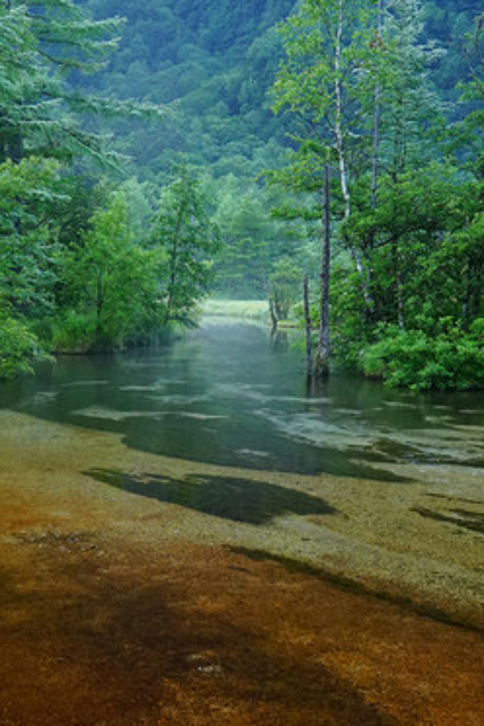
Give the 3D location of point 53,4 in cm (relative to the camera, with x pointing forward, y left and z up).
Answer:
(2802, 737, 1383)

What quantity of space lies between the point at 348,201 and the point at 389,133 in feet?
19.6

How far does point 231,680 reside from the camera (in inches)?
121

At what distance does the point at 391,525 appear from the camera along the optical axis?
5.86m

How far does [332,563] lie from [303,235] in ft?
56.4

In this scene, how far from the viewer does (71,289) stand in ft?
88.9

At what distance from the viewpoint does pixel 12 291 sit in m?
15.2

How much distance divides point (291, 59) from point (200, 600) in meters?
21.5

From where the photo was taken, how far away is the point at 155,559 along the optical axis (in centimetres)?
469

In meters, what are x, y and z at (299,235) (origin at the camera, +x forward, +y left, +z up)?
(21.33, -1.62, 3.68)

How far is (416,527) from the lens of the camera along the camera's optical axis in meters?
5.84

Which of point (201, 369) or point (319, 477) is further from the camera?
point (201, 369)

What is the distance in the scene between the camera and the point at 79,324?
26541 millimetres

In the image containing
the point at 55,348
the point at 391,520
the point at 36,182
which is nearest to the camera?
the point at 391,520

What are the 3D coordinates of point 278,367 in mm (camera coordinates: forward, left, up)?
(23339, -1120, -201)

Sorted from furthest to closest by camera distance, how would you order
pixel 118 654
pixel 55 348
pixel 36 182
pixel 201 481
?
pixel 55 348, pixel 36 182, pixel 201 481, pixel 118 654

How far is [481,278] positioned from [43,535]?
52.9 ft

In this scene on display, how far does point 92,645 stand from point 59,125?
990 inches

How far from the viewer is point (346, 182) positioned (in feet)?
73.9

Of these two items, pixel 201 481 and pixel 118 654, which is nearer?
pixel 118 654

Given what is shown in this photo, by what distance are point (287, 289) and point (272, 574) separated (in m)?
51.1

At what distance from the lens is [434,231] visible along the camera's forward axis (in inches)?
793

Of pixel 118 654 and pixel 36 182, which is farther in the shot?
pixel 36 182
